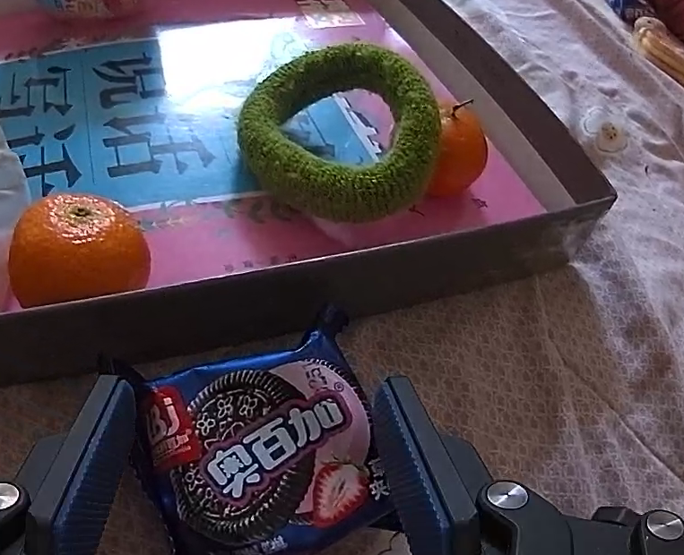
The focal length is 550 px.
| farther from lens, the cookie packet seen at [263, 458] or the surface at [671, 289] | The surface at [671, 289] |
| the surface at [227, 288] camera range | 13.3cm |
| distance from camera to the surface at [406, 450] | 9.6cm |
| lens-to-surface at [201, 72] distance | 22.8cm |
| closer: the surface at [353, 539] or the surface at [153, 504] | The surface at [153, 504] |
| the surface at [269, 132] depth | 18.1cm |
